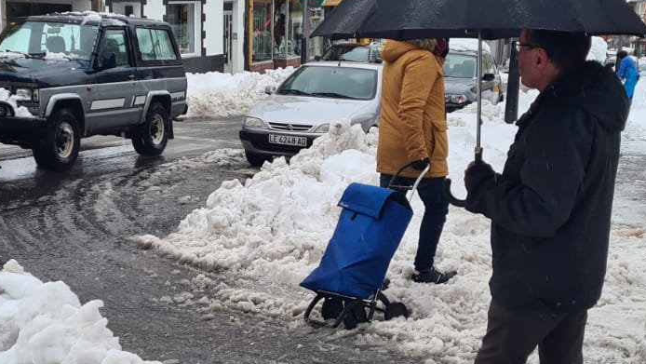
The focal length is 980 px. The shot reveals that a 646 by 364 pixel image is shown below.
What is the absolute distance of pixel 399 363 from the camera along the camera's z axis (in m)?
5.68

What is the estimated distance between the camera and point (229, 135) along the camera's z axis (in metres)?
18.2

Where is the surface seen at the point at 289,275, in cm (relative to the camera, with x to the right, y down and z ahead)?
(-26, 71, 740)

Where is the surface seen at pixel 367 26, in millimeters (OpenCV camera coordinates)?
(177, -616, 3944)

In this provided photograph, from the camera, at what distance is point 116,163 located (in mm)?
13971

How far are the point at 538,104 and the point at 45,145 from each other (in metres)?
9.70

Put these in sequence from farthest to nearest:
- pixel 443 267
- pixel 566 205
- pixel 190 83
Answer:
pixel 190 83
pixel 443 267
pixel 566 205

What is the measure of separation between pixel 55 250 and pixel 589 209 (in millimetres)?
5793

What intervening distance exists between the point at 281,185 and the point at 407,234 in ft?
5.49

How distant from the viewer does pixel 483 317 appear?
644 cm

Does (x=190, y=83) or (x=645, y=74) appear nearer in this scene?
(x=190, y=83)

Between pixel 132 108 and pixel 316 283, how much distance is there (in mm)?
8494

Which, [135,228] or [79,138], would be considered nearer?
[135,228]

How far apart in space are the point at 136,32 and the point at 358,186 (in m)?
9.05

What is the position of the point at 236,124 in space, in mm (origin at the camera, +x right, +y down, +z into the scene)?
(-1785, -1183, 20422)

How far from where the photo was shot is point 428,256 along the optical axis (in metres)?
7.08

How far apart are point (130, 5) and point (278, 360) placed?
24.4 metres

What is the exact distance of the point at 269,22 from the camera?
3665 cm

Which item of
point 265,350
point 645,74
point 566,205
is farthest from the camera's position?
point 645,74

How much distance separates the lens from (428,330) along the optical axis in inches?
242

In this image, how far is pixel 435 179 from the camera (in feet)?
19.9

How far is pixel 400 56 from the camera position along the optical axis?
6.87 meters

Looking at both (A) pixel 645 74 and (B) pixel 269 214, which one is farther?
(A) pixel 645 74
